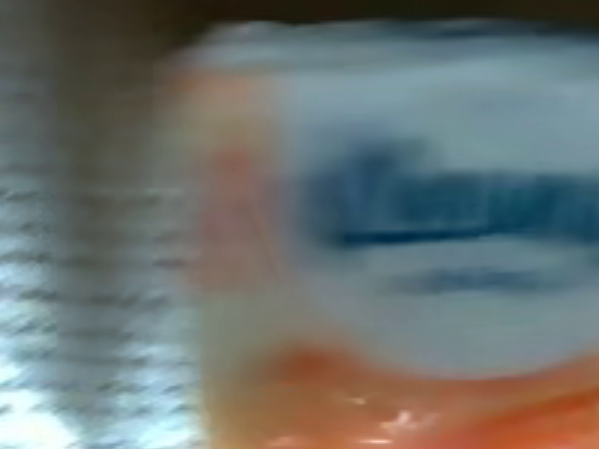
- What's the distance from my viewpoint to the spot at x=187, y=321? Report lengths in mm. A rough figure will do.
- The depth of the spot at x=187, y=321 is 111 mm.
- Next: the spot at x=265, y=55 or the spot at x=100, y=366, which is closer to the camera?
- Of the spot at x=265, y=55 and the spot at x=100, y=366, the lower depth value goes to the spot at x=265, y=55.
- What's the camera depth reading for the spot at x=172, y=246? Report lengths in mm. A rough figure will do.
- From the viewpoint of this photo, the spot at x=172, y=246 is 108 mm away.
- what's the real distance the spot at x=265, y=55 to the spot at x=100, y=366
Report lengths in mm. A rough figure will do.
- Measured in 3D, the distance from the spot at x=265, y=55 to the spot at x=100, y=366 is 52 mm.
